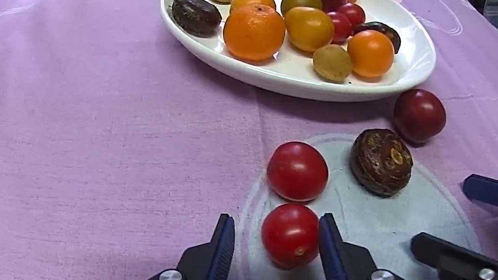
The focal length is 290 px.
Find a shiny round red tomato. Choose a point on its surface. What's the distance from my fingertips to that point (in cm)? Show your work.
Where the fingertips would meet: at (274, 227), depth ≈ 13.1 cm
Shiny round red tomato: at (291, 225), depth ≈ 12.5 cm
Ahead = object depth − fingertip depth = 12.5 − 13.1 = -0.6 cm
Right of the fingertips ≈ 0.8 cm
Down from the fingertips ≈ -0.2 cm
Straight-line distance = √(ahead² + right² + down²) = √((-0.6)² + 0.8² + (-0.2)²) = 1.0 cm
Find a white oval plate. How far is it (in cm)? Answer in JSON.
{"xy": [288, 81], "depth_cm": 16.5}
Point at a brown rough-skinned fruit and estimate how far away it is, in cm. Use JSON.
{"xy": [381, 158], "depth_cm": 16.2}
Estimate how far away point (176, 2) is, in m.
0.202
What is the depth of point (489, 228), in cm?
16.7
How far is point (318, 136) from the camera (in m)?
0.190
